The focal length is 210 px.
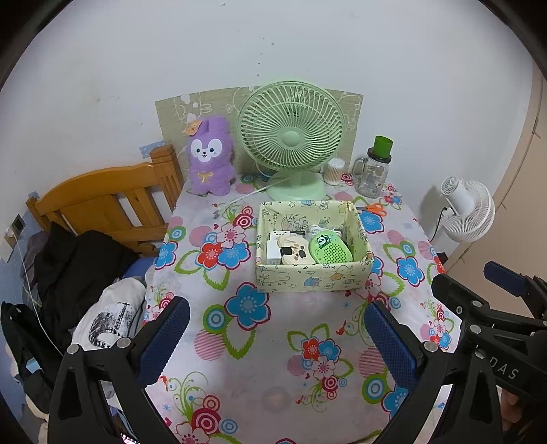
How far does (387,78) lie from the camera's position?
1.363 feet

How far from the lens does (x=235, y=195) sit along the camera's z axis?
1.905 ft

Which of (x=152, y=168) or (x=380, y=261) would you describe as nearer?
(x=380, y=261)

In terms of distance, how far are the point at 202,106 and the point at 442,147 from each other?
87.9cm

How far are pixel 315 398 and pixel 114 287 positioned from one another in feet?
2.191

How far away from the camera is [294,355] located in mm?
313

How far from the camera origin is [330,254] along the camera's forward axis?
1.265 feet

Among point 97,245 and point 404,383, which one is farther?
point 97,245

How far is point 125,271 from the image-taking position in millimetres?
709

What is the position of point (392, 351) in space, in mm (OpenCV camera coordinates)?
(51, 49, 71)

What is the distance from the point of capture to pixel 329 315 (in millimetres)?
359

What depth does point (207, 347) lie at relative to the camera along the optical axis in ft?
1.038

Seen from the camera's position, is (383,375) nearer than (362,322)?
Yes

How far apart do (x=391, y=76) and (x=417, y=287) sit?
0.592m

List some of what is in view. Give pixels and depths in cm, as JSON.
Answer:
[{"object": "cotton-swab pot", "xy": [332, 171], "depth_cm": 58.3}, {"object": "green panda gadget", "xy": [331, 249], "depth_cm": 38.9}, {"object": "green desk fan", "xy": [291, 137], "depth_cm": 35.8}, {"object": "wooden headboard", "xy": [103, 202], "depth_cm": 60.4}, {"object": "pale patterned fabric box", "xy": [308, 282], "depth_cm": 35.2}, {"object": "purple plush", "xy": [210, 157], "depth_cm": 50.3}]

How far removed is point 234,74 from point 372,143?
47.5 centimetres

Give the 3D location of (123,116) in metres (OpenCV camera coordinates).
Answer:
(-0.460, -0.370, 0.431)

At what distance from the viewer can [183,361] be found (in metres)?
0.296
